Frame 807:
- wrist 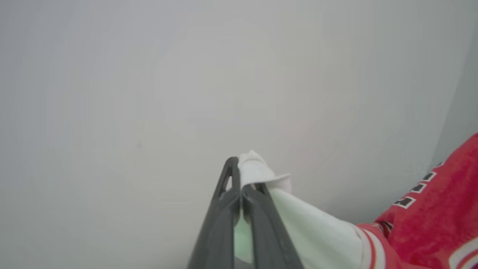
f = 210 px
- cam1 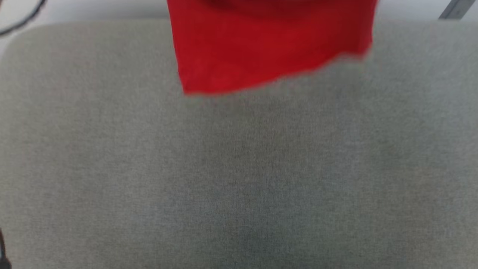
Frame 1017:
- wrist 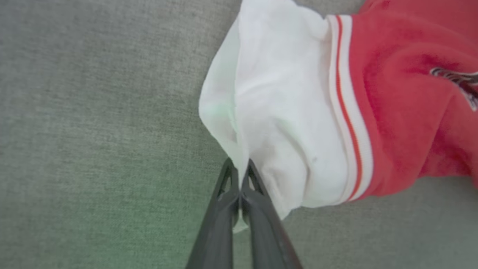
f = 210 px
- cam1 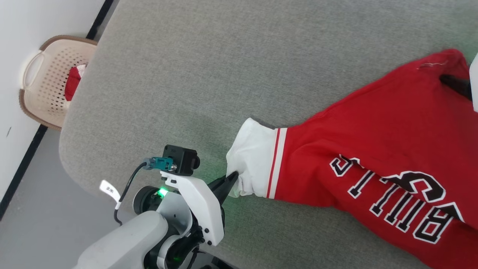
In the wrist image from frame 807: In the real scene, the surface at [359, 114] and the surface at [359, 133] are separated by 2 in, point to point.
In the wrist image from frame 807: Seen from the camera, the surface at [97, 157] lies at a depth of 13 in.
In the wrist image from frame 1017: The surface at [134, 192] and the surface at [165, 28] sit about 3 in from each other.
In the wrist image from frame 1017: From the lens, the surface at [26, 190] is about 4 in away.
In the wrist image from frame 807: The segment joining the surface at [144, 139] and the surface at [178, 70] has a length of 5 in.
